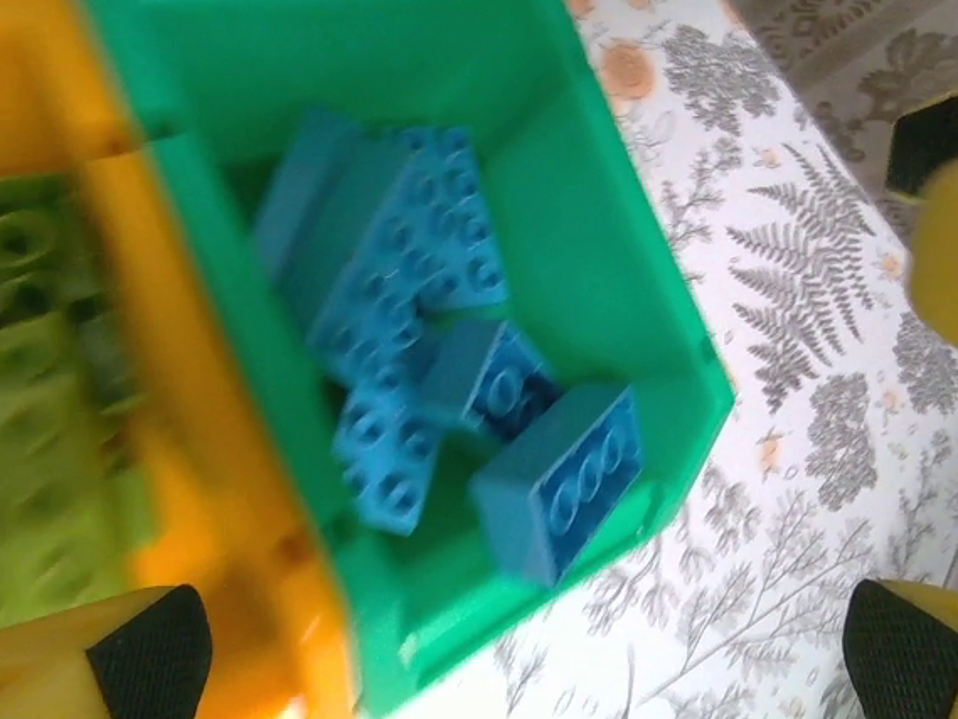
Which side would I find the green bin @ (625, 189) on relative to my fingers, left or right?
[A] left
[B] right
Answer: [B] right
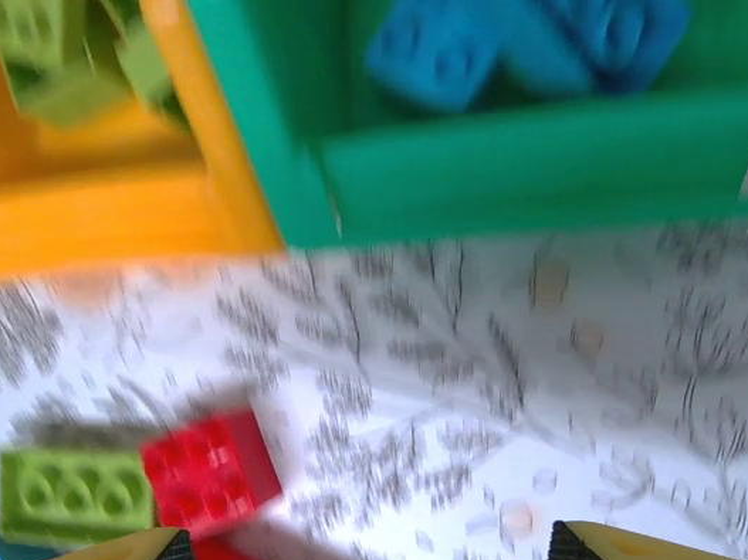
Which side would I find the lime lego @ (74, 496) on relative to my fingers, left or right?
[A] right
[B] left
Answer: [B] left
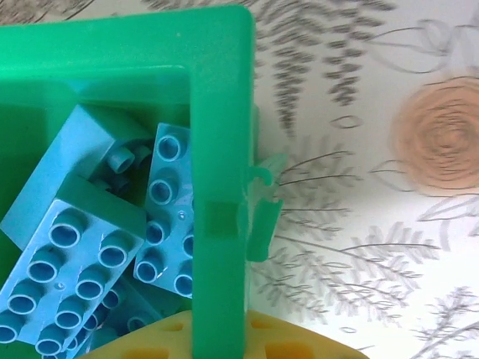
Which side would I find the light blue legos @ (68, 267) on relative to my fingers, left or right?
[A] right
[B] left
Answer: [B] left
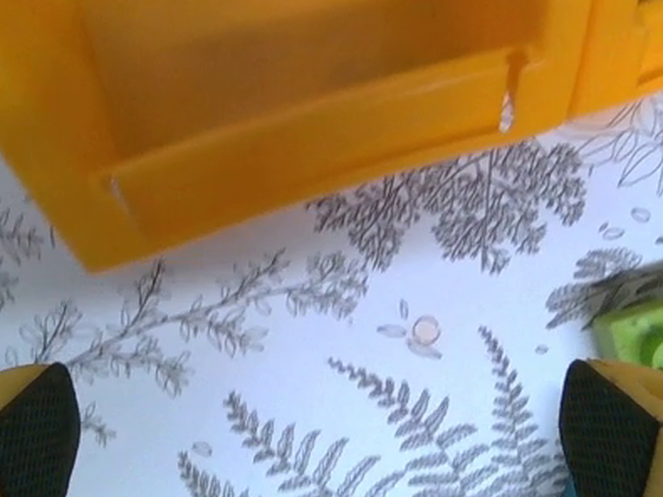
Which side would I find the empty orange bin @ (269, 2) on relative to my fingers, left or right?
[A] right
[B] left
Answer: [B] left
